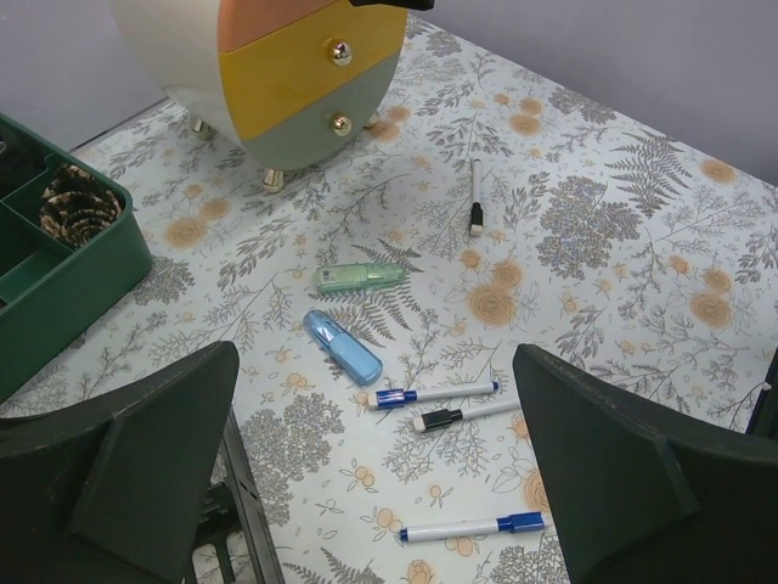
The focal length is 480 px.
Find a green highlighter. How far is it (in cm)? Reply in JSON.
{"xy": [349, 276], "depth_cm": 44.8}
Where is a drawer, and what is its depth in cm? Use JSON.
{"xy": [285, 72], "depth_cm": 40.1}
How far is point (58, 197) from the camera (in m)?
0.415
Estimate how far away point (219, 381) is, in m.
0.134
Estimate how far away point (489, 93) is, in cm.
63.3
